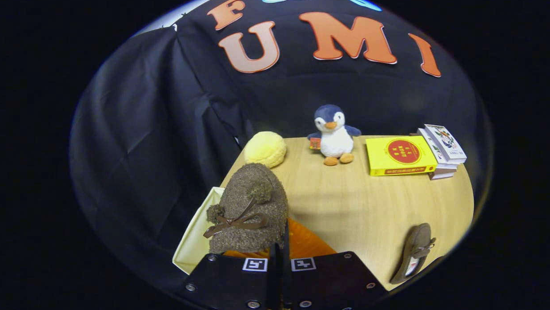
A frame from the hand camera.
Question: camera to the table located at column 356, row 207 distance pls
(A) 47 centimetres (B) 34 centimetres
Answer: B

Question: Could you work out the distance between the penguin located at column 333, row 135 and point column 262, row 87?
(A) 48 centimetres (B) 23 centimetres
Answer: A

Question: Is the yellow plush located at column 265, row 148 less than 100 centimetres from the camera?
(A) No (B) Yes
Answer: B

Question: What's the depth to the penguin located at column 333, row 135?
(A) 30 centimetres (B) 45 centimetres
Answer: B

